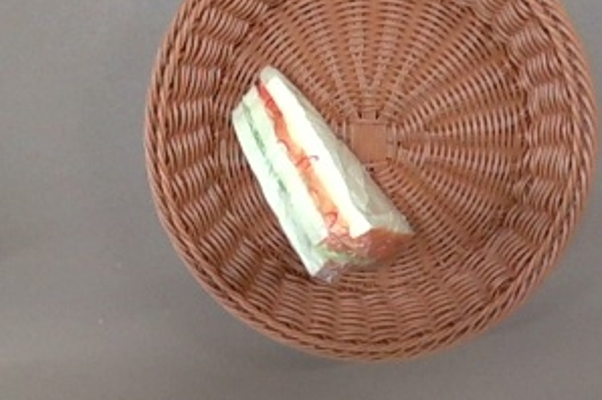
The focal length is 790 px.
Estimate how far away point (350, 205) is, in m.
0.453
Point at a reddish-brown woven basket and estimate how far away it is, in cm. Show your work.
Position in the image: (439, 57)
Endpoints: (146, 130), (594, 130)
Apparent span = 594 - 146 = 448 px
Real span ≈ 28.8 cm
Depth = focal length * real span / apparent span = 790 * 28.8 / 448 = 50.8 cm
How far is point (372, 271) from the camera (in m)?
0.574
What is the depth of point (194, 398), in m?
0.621
